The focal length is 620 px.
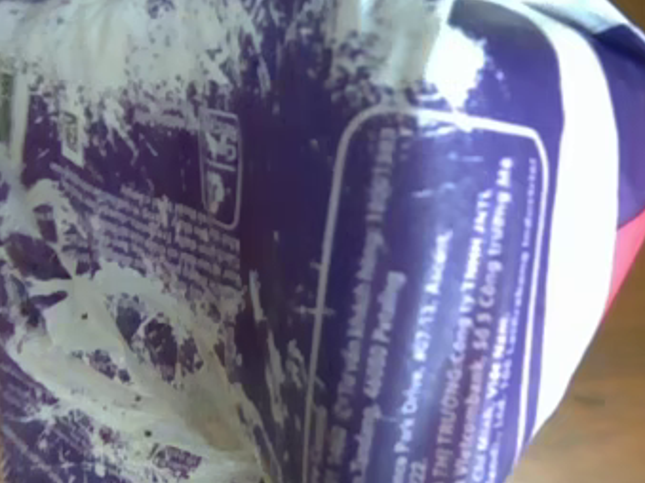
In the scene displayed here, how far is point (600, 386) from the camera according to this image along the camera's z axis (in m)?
0.301

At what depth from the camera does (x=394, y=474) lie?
0.193 ft

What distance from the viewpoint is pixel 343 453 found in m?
0.060

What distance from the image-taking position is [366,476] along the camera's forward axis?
0.194ft

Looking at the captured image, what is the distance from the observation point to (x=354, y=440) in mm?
59
